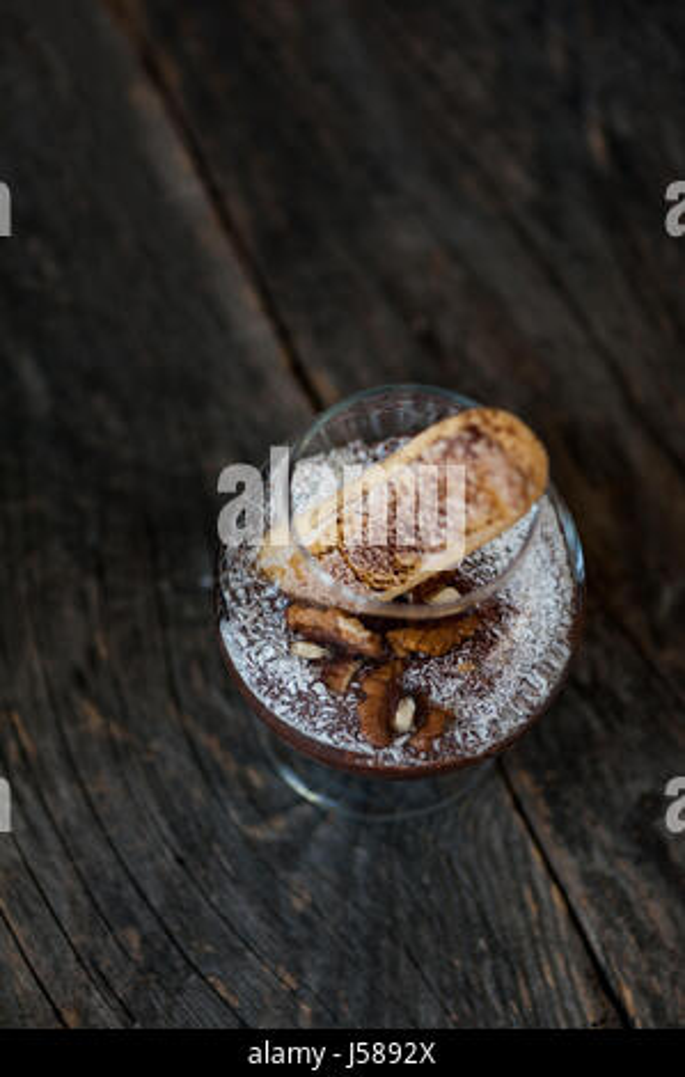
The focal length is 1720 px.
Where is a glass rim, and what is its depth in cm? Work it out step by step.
Pixel: (369, 599)
Edges: (337, 402), (447, 615)
Size in pixels = √((447 - 337)² + (615 - 402)²) = 240 px
Physical size ≈ 5.8 cm
Depth = focal length · physical size / size in pixels = 1720 · 5.8 / 240 = 41.6 cm
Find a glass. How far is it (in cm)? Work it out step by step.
Pixel: (475, 587)
Edges: (383, 816), (438, 390)
Size in pixels = √((438 - 383)² + (816 - 390)²) = 430 px
Physical size ≈ 11.8 cm
Depth = focal length · physical size / size in pixels = 1720 · 11.8 / 430 = 47.2 cm
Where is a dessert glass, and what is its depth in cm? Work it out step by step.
Pixel: (463, 679)
Edges: (358, 816), (468, 399)
Size in pixels = √((468 - 358)² + (816 - 399)²) = 431 px
Physical size ≈ 11.1 cm
Depth = focal length · physical size / size in pixels = 1720 · 11.1 / 431 = 44.3 cm
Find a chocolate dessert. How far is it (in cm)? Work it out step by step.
Pixel: (420, 619)
Edges: (264, 720), (553, 496)
Size in pixels = √((553 - 264)² + (720 - 496)²) = 366 px
Physical size ≈ 9.3 cm
Depth = focal length · physical size / size in pixels = 1720 · 9.3 / 366 = 43.7 cm
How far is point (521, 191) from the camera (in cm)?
58.2
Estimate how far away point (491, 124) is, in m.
0.592
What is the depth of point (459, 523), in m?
0.410
